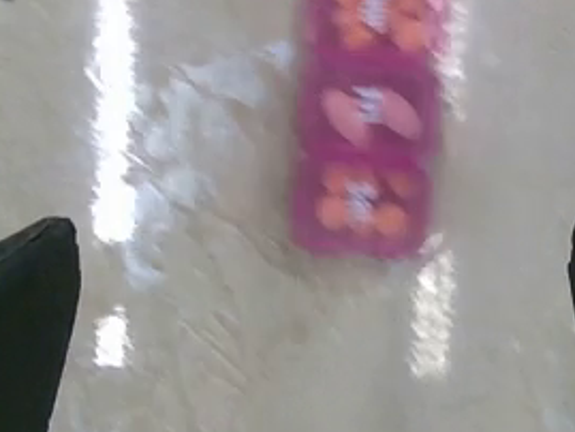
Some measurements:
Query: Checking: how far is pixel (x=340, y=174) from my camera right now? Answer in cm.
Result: I'd say 24.2 cm.
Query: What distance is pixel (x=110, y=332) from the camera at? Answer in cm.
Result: 27.9 cm, roughly.
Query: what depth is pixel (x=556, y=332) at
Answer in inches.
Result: Roughly 10.7 in from the viewpoint.
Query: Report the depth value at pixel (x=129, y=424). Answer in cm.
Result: 28.5 cm, roughly.
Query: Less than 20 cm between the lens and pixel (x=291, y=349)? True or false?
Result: False
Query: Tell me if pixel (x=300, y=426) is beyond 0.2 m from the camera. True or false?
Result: True
